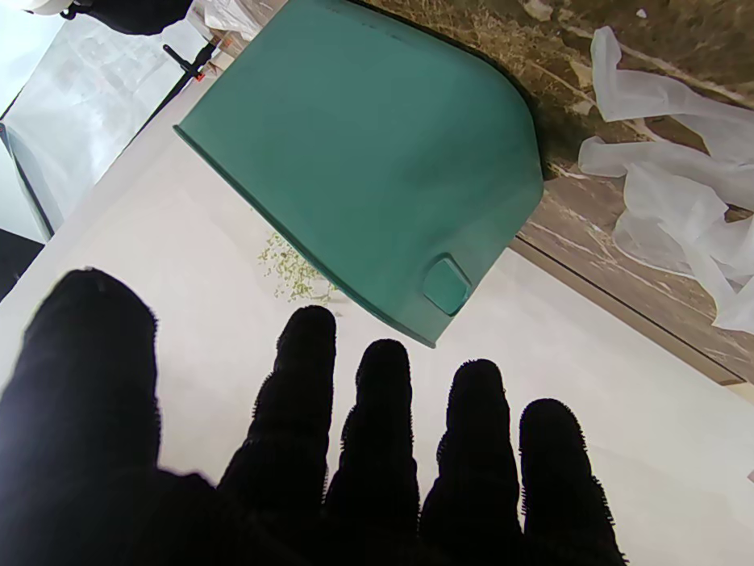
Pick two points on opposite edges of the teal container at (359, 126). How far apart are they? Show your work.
True size ≈ 23.2 cm
Opposite edges: (255, 38), (501, 250)
Size in the image = √((501 − 255)² + (250 − 38)²) = 325 px
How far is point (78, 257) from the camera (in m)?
1.033
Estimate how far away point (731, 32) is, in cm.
13.5
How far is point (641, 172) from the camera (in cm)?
19.9
